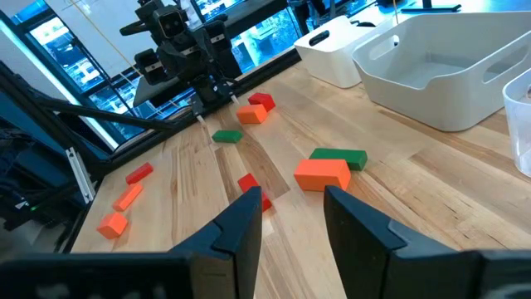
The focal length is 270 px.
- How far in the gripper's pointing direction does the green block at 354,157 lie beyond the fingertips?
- 0.220 meters.
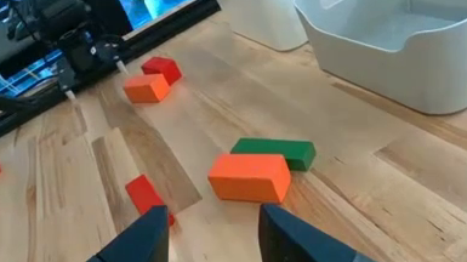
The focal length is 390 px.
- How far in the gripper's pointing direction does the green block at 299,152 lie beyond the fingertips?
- 0.220 meters.
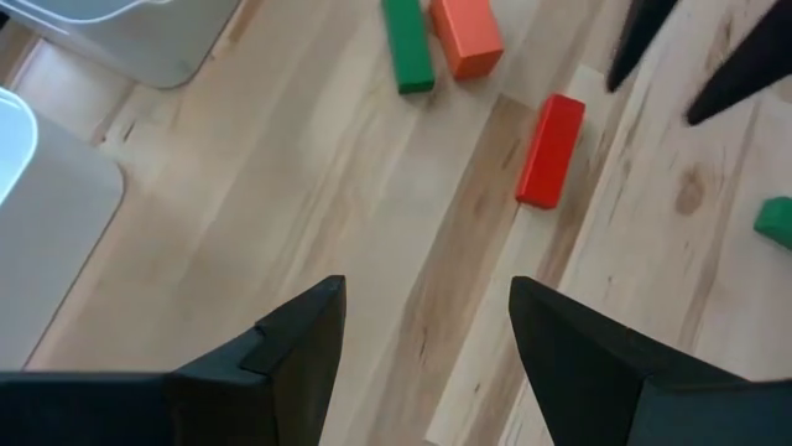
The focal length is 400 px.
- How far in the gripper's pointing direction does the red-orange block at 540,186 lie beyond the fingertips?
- 0.153 meters.
